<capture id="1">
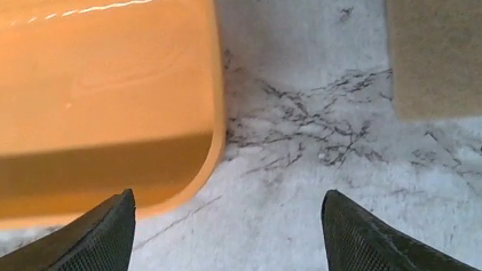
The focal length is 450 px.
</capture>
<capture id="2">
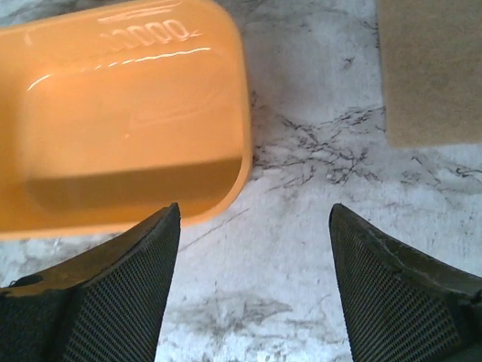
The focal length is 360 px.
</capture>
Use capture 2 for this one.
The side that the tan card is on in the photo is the right.
